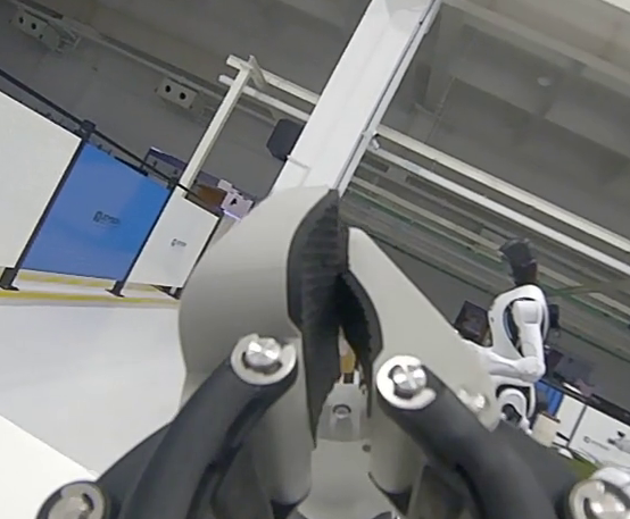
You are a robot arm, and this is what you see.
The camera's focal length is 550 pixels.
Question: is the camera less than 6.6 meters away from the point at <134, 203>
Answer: yes

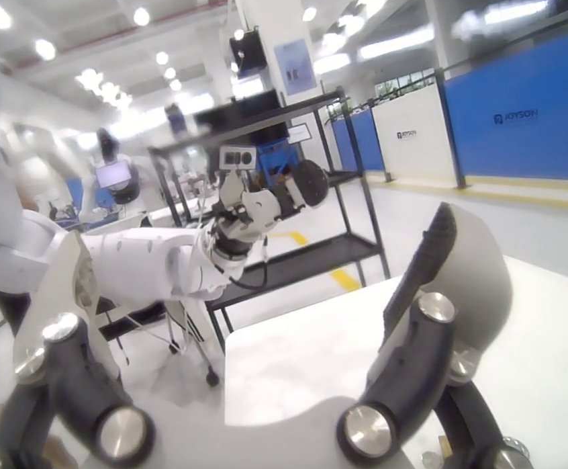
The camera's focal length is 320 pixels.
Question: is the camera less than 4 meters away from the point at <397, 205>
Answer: yes

